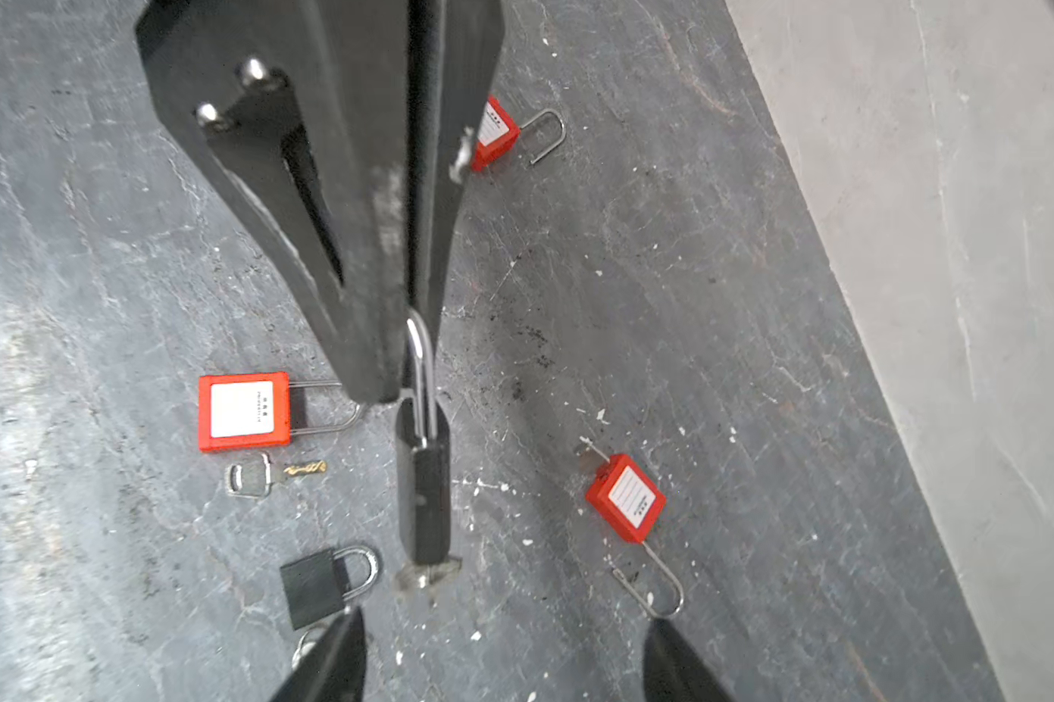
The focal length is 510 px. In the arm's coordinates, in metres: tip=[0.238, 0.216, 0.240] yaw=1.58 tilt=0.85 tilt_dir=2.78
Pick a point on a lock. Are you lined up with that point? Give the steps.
Lock: at (423, 493)
Going straight down, the gripper lands at: (346, 561)
Error right in the picture: about -0.011 m (measured parallel to the ground, though from here the point appears right of the landing spot)
Error up in the picture: about 0.025 m
Picture right, in the arm's axes = (cos(yaw), sin(yaw)) = (cos(1.58), sin(1.58)) = (-0.009, 1.000)
Picture up, in the arm's axes = (-sin(yaw), cos(yaw)) = (-1.000, -0.009)
Move = error right * picture right + error up * picture up = -0.011 * (-0.009, 1.000) + 0.025 * (-1.000, -0.009) = (-0.025, -0.011) m
Target = tip + move = (0.238, 0.216) + (-0.025, -0.011) = (0.213, 0.205) m
Length of the move = sqrt((-0.025)^2 + (-0.011)^2) = 0.027 m
Lined up (within 0.02 m)? 0.027 >= 0.02, so no
